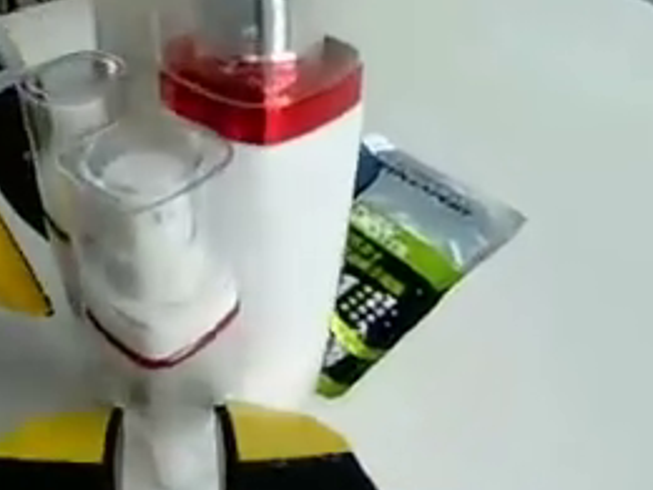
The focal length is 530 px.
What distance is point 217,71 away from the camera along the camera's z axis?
0.317ft

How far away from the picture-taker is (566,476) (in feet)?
0.56

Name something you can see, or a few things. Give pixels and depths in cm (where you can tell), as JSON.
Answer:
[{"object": "white clear-capped bottle", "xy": [151, 227]}, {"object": "pump bottle", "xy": [257, 134], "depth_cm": 9.7}]

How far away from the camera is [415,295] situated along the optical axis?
23.1 cm

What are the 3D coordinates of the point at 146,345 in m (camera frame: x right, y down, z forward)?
(-0.039, 0.023, 0.112)

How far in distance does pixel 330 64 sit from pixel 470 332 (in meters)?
0.15

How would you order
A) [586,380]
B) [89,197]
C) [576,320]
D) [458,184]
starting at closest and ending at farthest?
[89,197], [586,380], [576,320], [458,184]

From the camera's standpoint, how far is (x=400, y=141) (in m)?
0.33

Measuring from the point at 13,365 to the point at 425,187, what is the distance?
0.738 ft

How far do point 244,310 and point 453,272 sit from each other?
0.14m

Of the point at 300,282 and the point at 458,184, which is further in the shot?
the point at 458,184

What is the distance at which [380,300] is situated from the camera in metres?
0.23

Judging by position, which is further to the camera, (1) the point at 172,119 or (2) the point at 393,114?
(2) the point at 393,114

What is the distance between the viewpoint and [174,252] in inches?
3.88

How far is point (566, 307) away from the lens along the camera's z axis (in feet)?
0.77

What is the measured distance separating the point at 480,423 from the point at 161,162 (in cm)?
15.4

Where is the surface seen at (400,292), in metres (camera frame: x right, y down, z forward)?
(0.033, 0.021, 0.231)

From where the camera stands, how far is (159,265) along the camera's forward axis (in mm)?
99
